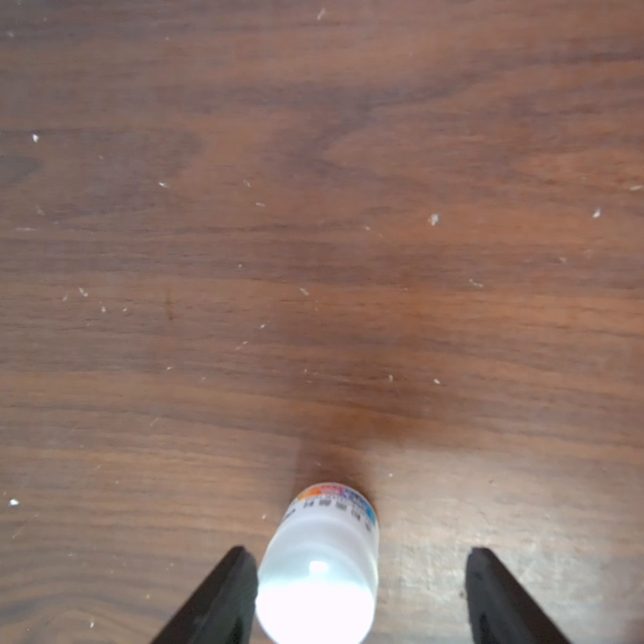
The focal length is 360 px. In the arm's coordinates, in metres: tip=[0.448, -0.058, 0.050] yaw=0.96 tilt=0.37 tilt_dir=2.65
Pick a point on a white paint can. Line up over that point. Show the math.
White paint can: pixel (319, 562)
Spot straight below the gripper: (359, 502)
Offset right in the image ≈ -0.011 m
Offset up in the image ≈ -0.005 m
Image right, in the arm's axes = (cos(yaw), sin(yaw)) = (cos(0.96), sin(0.96)) = (0.574, 0.819)
Image up, in the arm's axes = (-sin(yaw), cos(yaw)) = (-0.819, 0.574)
Move = offset right × image right + offset up × image up = -0.011 × (0.574, 0.819) + (-0.005) × (-0.819, 0.574) = (-0.002, -0.012) m
Target = tip + move = (0.448, -0.058) + (-0.002, -0.012) = (0.446, -0.070) m
Length of the move = √((-0.002)² + (-0.012)²) = 0.012 m
Lined up before the move (within 0.02 m)? 0.012 < 0.02, so yes
